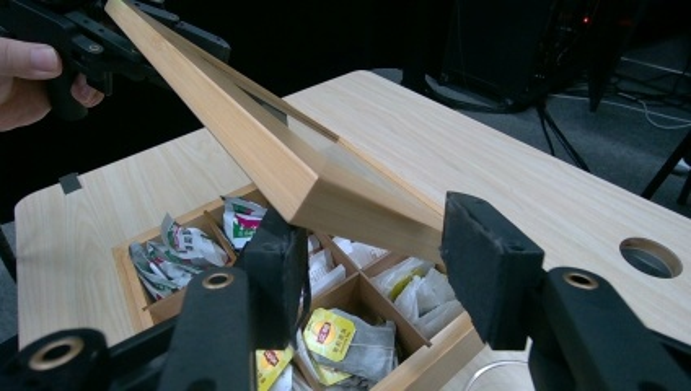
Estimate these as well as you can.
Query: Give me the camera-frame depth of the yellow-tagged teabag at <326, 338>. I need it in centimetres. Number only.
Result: 23.9
